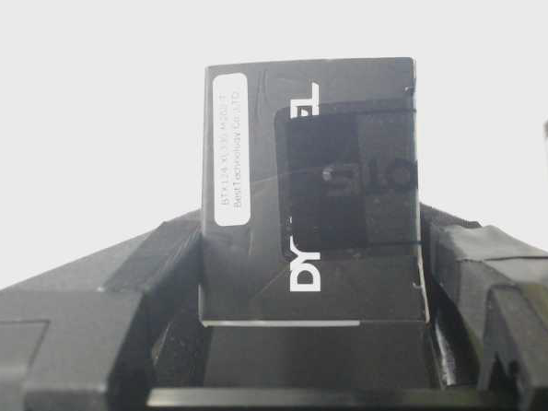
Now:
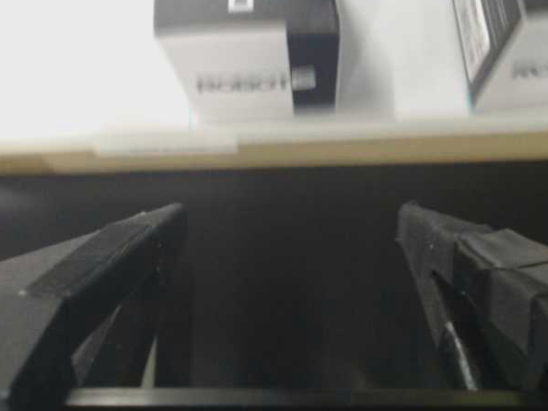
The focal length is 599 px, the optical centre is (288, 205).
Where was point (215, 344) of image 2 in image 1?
out of view
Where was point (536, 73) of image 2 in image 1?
out of view
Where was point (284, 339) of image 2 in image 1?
out of view
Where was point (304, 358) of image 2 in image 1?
out of view
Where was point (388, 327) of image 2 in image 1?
out of view
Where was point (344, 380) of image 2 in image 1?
out of view
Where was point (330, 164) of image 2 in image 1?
hidden
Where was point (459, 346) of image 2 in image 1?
on the gripper
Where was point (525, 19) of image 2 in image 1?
out of view
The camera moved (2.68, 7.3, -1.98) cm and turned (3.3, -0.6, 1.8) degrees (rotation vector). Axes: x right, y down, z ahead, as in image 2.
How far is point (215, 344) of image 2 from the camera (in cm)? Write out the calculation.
In image 1: out of view, so can't triangulate
Depth ≈ 28.6 cm
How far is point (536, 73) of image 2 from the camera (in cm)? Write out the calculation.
In image 1: out of view, so can't triangulate
Depth ≈ 17.4 cm
